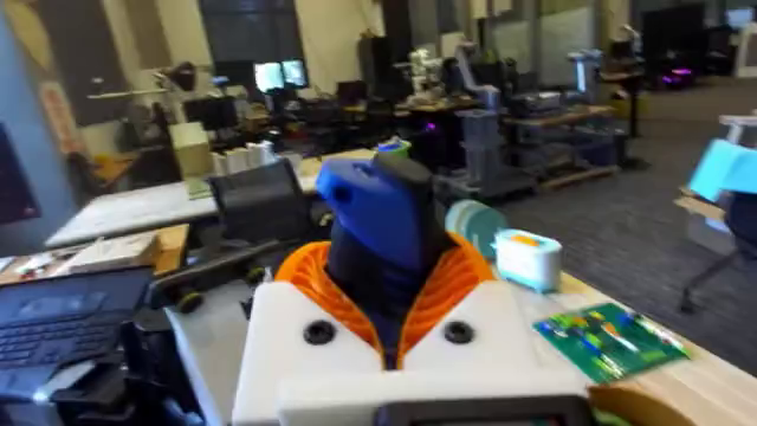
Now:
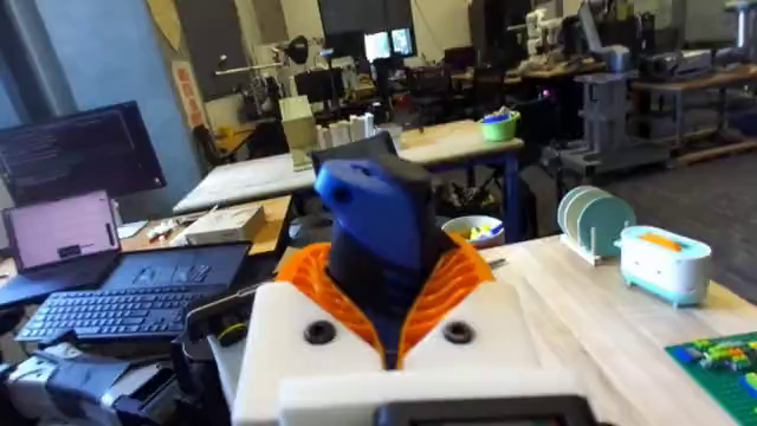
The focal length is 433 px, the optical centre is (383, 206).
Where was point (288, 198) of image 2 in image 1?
[184, 226]
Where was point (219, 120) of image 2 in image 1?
[95, 147]
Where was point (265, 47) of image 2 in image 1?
[146, 72]
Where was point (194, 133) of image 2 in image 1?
[68, 161]
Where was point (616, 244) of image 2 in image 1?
[492, 245]
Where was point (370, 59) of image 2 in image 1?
[263, 89]
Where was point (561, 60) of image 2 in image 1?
[443, 97]
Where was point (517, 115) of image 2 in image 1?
[408, 144]
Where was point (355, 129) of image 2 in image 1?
[253, 157]
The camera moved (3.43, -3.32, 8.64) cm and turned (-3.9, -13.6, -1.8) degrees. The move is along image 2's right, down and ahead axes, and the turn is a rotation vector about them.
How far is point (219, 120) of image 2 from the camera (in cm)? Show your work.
In image 1: (95, 147)
Lens distortion: small
With the camera's turn undone = (95, 147) rotated by (3.9, 13.6, 1.8) degrees = (225, 118)
Parallax in x = 225 − 219 = 6 px, too small to triangulate
Depth ≈ 449.4 cm
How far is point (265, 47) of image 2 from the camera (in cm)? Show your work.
In image 1: (146, 72)
Lens distortion: small
With the camera's turn undone = (146, 72) rotated by (3.9, 13.6, 1.8) degrees = (267, 48)
Parallax in x = 267 − 265 = 2 px, too small to triangulate
Depth ≈ 514.6 cm
